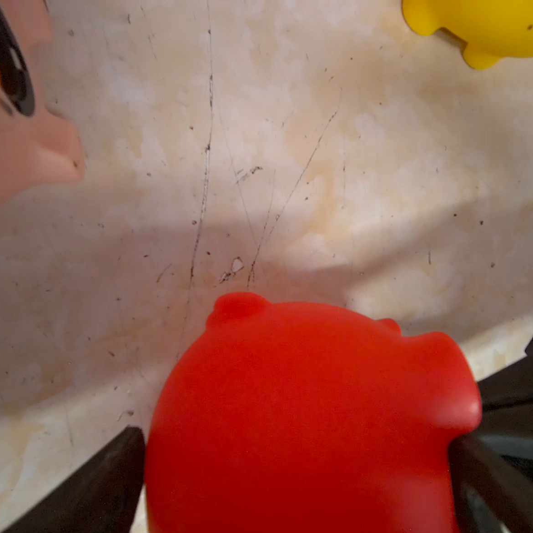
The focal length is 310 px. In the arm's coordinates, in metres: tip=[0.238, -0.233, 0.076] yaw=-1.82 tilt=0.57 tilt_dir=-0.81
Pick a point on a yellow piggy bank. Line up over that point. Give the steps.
Yellow piggy bank: pixel (501, 29)
Going straight down, the gripper lands at: (292, 443)
Error right in the picture ≈ 0.124 m
Error up in the picture ≈ 0.168 m
Picture right, in the arm's axes = (cos(yaw), sin(yaw)) = (cos(-1.82), sin(-1.82)) = (-0.247, -0.969)
Picture up, in the arm's axes = (-sin(yaw), cos(yaw)) = (0.969, -0.247)
Move = error right · picture right + error up · picture up = 0.124 · (-0.247, -0.969) + 0.168 · (0.969, -0.247) = (0.132, -0.162) m
Goal = tip + move = (0.238, -0.233) + (0.132, -0.162) = (0.370, -0.395) m
Distance to move = √(0.132² + (-0.162)²) = 0.209 m
Lined up before the move (within 0.02 m)? 0.209 ≥ 0.02, so no
